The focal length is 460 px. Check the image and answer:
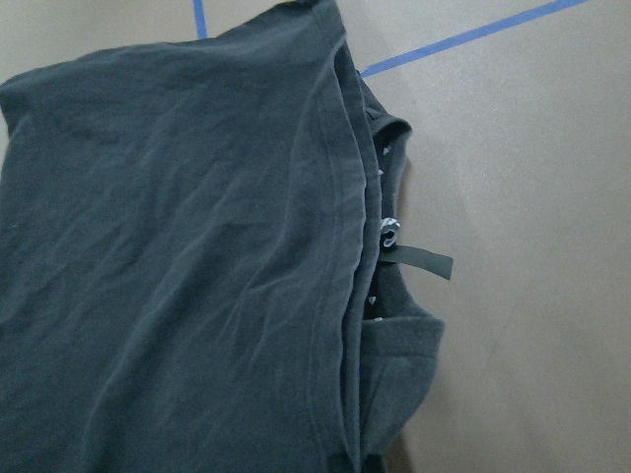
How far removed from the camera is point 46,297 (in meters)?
0.360

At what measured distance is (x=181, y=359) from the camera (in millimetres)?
297

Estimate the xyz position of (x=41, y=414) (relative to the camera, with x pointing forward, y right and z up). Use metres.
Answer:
(0.316, -0.192, -0.125)

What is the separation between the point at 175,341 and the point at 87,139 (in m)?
0.203

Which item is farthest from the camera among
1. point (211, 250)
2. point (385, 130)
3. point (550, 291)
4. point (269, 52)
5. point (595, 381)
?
point (269, 52)

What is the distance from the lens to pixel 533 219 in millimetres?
298

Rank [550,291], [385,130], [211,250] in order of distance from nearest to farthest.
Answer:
[550,291] → [211,250] → [385,130]

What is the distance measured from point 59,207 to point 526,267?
0.368m

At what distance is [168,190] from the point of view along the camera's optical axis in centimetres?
35.9

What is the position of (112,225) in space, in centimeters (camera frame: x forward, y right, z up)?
(36.5, -16.3, 0.8)

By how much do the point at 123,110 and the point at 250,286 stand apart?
0.672ft

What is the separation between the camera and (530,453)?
0.250 metres

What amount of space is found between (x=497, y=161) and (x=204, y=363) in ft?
0.789

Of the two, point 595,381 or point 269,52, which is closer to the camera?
point 595,381

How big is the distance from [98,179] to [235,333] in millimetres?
193

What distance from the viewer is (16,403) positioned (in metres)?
0.324

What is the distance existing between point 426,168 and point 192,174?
0.587ft

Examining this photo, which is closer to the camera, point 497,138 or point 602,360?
point 602,360

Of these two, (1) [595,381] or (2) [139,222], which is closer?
(1) [595,381]

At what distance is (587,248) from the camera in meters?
0.282

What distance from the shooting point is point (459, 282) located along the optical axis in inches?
11.58

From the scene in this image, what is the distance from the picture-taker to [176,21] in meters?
0.464

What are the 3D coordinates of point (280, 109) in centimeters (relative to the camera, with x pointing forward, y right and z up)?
(36.2, -2.9, 10.0)
